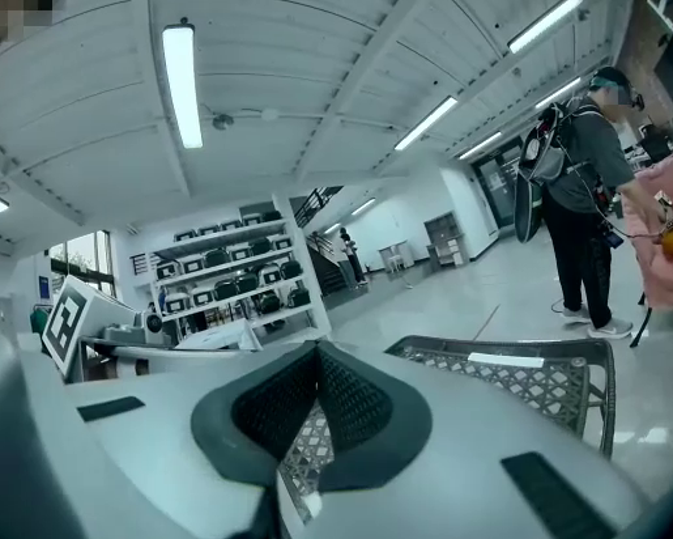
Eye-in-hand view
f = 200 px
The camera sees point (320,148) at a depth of 2.6 m.
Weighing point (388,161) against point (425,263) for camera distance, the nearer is point (388,161).
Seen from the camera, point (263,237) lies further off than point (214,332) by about 1.5 m.
